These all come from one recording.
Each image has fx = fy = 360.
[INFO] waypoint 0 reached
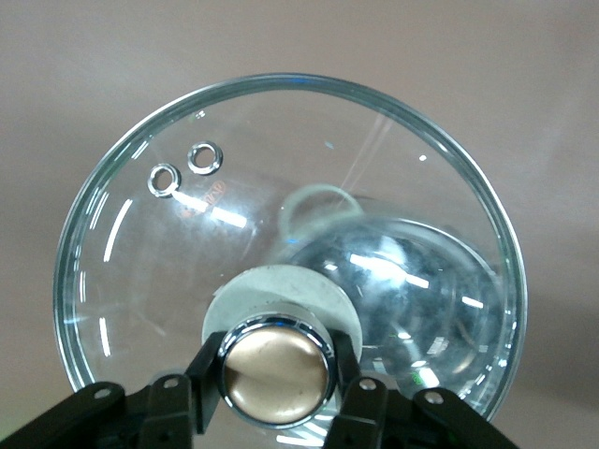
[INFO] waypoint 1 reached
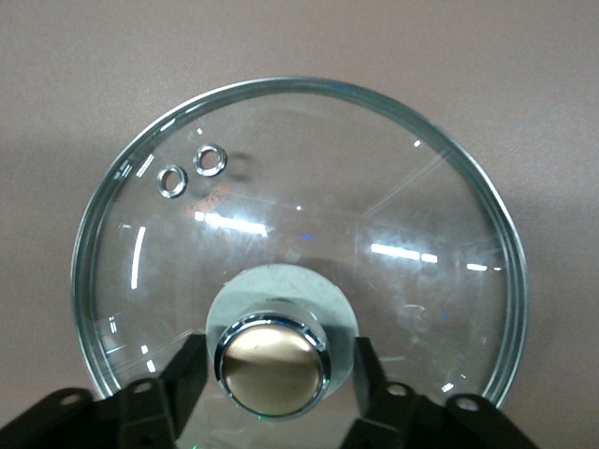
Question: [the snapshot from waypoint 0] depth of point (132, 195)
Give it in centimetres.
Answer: That's 19.3cm.

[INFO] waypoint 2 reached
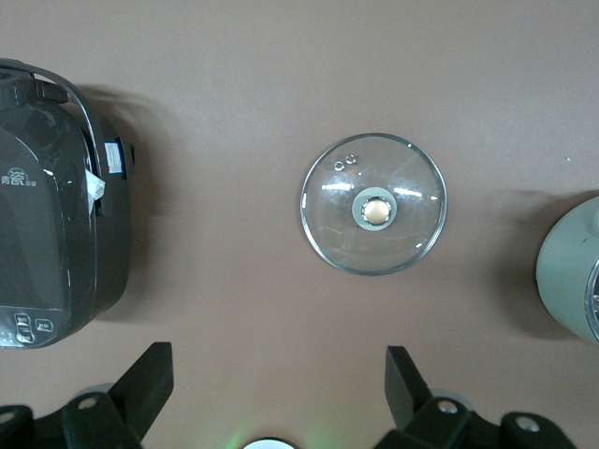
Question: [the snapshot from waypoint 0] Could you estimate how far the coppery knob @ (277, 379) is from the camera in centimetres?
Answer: 13.0cm.

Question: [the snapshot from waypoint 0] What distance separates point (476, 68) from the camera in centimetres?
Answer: 40.4cm, roughly.

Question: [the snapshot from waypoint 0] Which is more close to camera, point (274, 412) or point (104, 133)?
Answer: Point (274, 412) is nearer.

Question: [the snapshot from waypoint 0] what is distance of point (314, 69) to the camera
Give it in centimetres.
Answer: That's 40.8cm.

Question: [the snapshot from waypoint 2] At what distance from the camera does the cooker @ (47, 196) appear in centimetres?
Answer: 43.4cm, roughly.

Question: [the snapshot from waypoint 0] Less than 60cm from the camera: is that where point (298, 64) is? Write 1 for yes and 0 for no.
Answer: 1

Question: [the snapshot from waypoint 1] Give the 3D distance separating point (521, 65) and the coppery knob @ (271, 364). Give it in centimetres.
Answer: Around 17.8cm.

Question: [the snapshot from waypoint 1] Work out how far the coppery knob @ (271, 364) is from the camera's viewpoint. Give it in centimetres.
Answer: Depth: 14.0cm.

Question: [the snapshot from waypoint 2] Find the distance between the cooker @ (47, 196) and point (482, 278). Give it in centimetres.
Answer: Close to 65.9cm.

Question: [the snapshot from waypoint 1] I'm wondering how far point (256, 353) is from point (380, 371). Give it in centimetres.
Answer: It comes to 4.7cm.

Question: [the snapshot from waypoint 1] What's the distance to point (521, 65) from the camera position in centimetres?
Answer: Roughly 17.2cm from the viewpoint.

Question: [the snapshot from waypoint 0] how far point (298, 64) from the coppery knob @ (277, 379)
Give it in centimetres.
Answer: I get 36.6cm.

